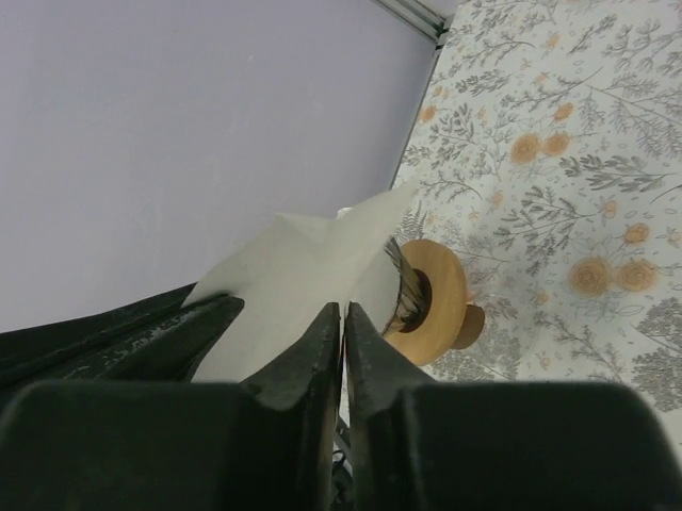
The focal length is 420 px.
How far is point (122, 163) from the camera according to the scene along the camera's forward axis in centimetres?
60.1

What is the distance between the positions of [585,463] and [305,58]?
0.740 m

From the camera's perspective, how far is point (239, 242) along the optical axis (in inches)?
28.07

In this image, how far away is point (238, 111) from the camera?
0.655m

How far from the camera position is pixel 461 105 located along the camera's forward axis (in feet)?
2.026

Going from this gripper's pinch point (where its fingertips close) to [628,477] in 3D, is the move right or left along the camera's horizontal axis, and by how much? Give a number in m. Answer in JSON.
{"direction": "right", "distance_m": 0.021}

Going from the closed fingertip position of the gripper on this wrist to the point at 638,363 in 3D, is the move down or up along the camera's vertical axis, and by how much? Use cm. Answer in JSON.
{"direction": "down", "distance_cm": 6.8}

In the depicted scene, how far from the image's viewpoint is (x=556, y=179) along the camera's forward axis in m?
0.457

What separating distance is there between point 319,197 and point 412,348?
445 mm

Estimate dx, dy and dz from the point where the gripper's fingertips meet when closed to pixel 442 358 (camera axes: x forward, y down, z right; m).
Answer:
(0.381, 0.106, 0.126)

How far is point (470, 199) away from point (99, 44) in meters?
0.538

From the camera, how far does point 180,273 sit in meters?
0.681

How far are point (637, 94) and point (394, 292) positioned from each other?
317 mm

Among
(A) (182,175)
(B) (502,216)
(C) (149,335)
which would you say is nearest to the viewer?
(C) (149,335)

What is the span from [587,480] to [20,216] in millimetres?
707

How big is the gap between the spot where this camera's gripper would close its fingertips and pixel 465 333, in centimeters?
26.5

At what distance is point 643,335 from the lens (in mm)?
351

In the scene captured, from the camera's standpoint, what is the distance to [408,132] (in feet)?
2.610

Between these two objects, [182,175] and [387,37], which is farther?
[387,37]

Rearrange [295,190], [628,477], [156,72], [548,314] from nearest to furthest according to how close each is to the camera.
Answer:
[628,477] → [548,314] → [156,72] → [295,190]

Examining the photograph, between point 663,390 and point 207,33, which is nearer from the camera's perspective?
point 663,390

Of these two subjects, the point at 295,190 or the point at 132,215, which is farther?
the point at 295,190

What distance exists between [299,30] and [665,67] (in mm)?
500

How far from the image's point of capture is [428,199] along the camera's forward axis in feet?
2.063

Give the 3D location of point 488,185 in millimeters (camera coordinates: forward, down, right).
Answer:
(536, -96, 185)

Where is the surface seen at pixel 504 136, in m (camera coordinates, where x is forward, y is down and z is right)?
(0.534, -0.159, 0.205)

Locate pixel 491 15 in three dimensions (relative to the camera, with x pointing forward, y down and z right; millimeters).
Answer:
(612, -363, 217)
